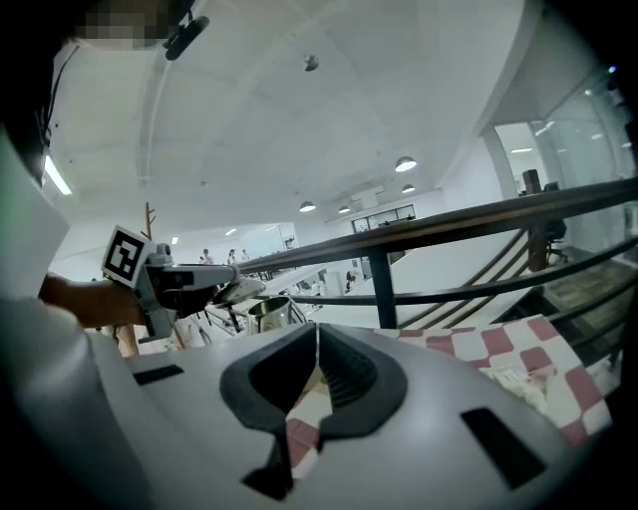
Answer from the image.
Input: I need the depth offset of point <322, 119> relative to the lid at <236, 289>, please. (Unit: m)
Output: Around 2.33 m
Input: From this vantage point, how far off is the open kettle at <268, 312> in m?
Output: Around 0.28 m
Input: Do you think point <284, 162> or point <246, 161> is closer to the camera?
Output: Point <246, 161>
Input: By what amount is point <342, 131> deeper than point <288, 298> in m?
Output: Around 2.67 m
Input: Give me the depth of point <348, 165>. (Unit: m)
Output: Around 4.38 m
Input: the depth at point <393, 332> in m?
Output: Around 0.37 m
